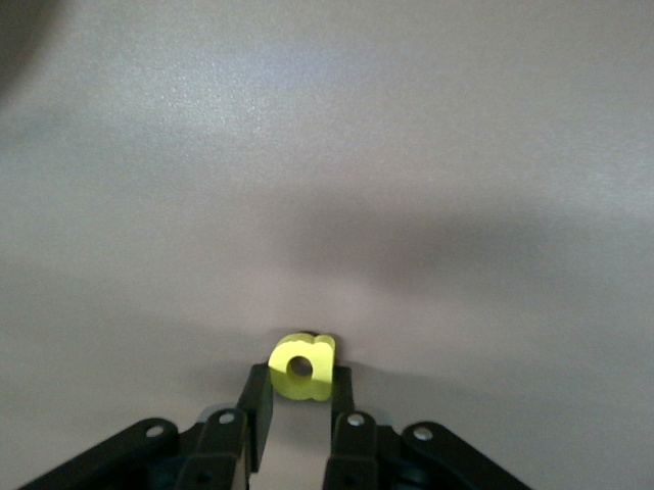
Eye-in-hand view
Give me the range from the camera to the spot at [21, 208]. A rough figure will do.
164 mm
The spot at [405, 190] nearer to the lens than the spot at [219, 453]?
no
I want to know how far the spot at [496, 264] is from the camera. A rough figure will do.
151 mm
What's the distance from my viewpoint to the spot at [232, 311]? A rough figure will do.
164 mm
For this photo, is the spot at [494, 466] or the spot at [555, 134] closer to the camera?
the spot at [494, 466]
